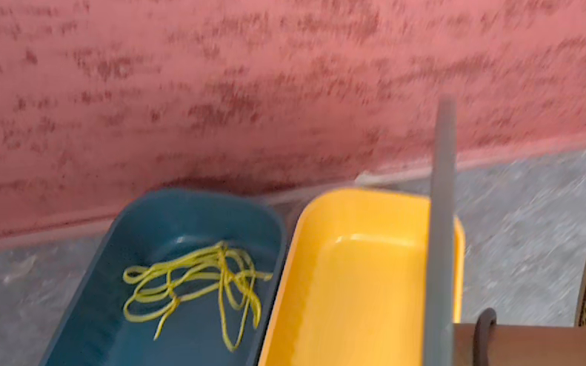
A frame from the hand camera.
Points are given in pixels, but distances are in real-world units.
The spot at pixel (x=265, y=213) and the spot at pixel (x=366, y=244): distance? No need to be exact. Tell me briefly.
=> It's about 11 centimeters.
Under 30 centimeters from the camera, the spot at pixel (x=366, y=244)? Reply YES or NO.
=> NO
Checking: how far is the spot at pixel (x=272, y=239) from my camera right now? No need to be exact. Tell me briefly.
=> The spot at pixel (x=272, y=239) sits about 53 centimeters away.
How far from the camera would you say the spot at pixel (x=332, y=223) is? No need to be exact. Tell me briefly.
=> I'd estimate 54 centimeters.
Which is nearer in depth, the spot at pixel (x=17, y=25) or the spot at pixel (x=238, y=119)? Tell me briefly.
=> The nearer one is the spot at pixel (x=17, y=25).
Less than 90 centimeters from the camera: is that where the spot at pixel (x=161, y=197) is? Reply YES or NO.
=> YES
